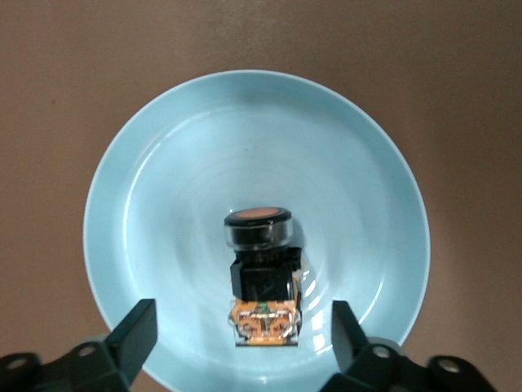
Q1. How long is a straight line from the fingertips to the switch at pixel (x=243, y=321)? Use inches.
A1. approx 0.2 in

